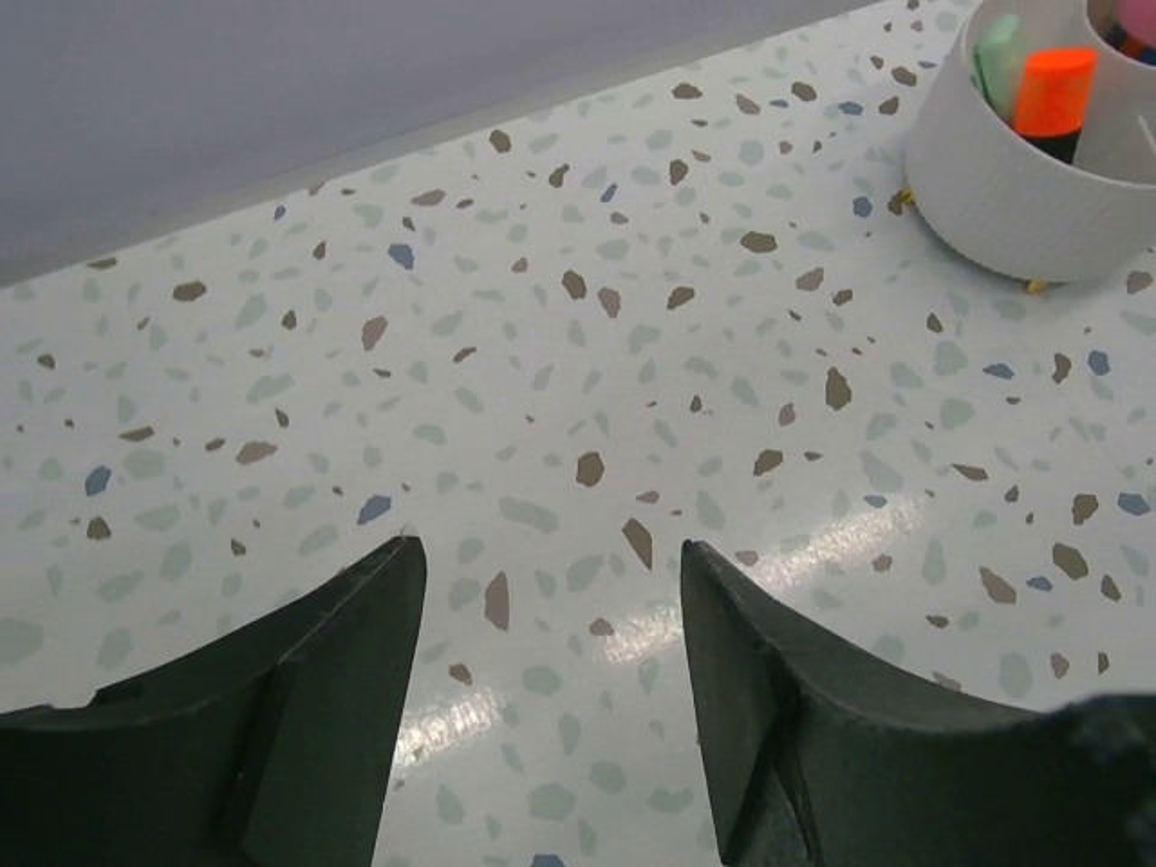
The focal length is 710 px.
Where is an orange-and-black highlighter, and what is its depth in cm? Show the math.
Pixel: (1057, 73)
Edges: (1019, 92), (1086, 107)
Apparent size = sqrt((1086 - 1019)^2 + (107 - 92)^2) = 69 px
Physical size: about 2.9 cm
Depth = focal length * physical size / apparent size = 710 * 2.9 / 69 = 29.8 cm
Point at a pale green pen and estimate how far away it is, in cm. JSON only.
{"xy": [1001, 53], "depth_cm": 31.1}
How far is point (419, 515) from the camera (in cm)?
35.1
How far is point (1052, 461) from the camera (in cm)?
36.2
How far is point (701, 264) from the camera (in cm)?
40.9
